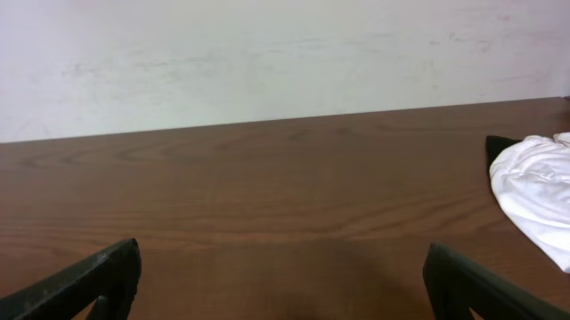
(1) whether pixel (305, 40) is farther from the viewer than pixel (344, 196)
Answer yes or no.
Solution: yes
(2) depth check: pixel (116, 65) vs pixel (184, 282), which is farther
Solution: Looks like pixel (116, 65).
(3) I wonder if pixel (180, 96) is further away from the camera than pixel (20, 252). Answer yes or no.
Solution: yes
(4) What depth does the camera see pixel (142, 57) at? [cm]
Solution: About 55.4cm.
